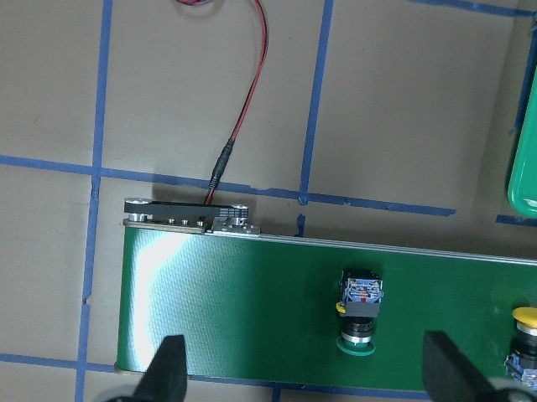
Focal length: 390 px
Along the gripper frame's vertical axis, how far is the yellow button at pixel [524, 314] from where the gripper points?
down by 8.5 centimeters

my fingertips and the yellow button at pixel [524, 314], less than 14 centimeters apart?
no

